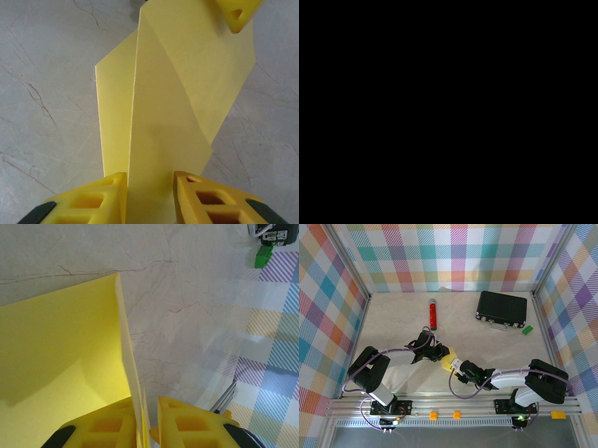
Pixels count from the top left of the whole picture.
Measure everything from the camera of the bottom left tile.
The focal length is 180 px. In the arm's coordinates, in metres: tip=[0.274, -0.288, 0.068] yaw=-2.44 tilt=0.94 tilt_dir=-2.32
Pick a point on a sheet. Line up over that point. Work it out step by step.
Sheet: at (56, 355)
Going straight down, the gripper lands at: (88, 375)
Gap right in the image: about -0.018 m
Gap up in the image: about 0.022 m
Image right, in the arm's axes = (cos(yaw), sin(yaw)) = (cos(-2.44), sin(-2.44)) = (-0.764, -0.645)
Image up, in the arm's axes = (-sin(yaw), cos(yaw)) = (0.645, -0.764)
Move = gap right * image right + gap up * image up = -0.018 * (-0.764, -0.645) + 0.022 * (0.645, -0.764) = (0.028, -0.005) m
Target = tip + move = (0.274, -0.288) + (0.028, -0.005) = (0.302, -0.293) m
Length of the move = sqrt(0.028^2 + (-0.005)^2) = 0.028 m
Lined up to begin with (within 0.02 m)? 0.028 >= 0.02, so no
